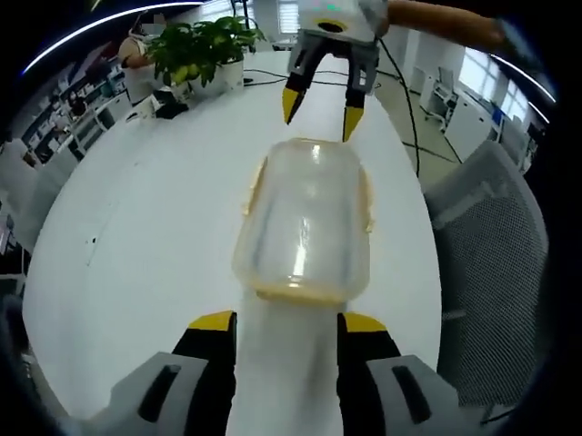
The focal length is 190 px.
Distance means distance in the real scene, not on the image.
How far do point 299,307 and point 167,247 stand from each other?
188mm

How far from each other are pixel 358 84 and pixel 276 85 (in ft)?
1.619

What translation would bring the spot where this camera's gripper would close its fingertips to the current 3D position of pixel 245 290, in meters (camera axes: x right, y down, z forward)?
(-0.044, 0.021, 0.074)

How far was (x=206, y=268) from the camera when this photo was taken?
0.211m

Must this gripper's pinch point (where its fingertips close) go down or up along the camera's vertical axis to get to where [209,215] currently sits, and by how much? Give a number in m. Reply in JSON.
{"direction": "up", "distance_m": 0.063}

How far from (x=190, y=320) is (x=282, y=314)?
0.344 ft

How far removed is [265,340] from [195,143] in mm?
380

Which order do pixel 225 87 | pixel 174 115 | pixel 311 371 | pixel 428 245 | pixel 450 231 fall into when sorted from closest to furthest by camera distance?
pixel 311 371 → pixel 428 245 → pixel 450 231 → pixel 174 115 → pixel 225 87

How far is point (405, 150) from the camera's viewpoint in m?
0.336

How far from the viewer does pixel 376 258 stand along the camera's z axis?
215 mm

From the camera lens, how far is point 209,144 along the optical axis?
341 millimetres

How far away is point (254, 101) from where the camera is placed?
1.482ft

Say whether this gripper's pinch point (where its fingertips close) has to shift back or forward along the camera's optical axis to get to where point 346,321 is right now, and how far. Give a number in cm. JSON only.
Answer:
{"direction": "back", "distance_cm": 2.6}

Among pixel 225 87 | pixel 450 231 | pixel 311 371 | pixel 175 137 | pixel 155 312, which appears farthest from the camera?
pixel 225 87

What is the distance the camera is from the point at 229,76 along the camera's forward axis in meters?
0.456

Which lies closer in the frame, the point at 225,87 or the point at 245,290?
the point at 245,290

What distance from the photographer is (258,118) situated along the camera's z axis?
39.0 centimetres

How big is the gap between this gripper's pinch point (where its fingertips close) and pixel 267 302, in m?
0.076

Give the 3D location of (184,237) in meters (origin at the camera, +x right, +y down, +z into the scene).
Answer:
(-0.139, 0.017, 0.233)

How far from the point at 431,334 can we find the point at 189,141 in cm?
54.5

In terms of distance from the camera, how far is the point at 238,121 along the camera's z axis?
0.388 metres

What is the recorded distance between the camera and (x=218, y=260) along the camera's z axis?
21.7cm

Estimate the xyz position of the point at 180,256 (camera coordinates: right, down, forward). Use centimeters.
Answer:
(-13.8, 4.1, 21.8)

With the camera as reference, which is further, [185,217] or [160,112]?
[160,112]

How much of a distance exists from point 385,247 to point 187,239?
0.257 m

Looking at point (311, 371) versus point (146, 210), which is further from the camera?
point (146, 210)

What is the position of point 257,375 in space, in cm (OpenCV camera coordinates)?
(-3.0, 15.2, 14.8)
